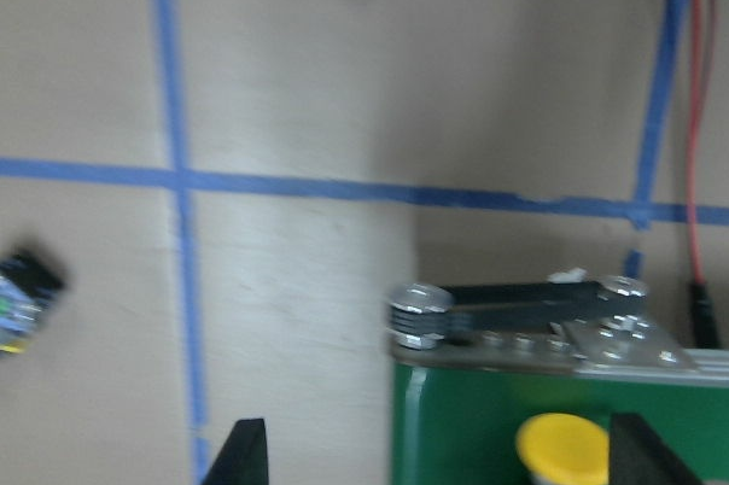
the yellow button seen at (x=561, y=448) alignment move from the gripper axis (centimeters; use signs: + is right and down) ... 6, 4
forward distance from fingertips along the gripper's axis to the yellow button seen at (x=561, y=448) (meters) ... 0.07
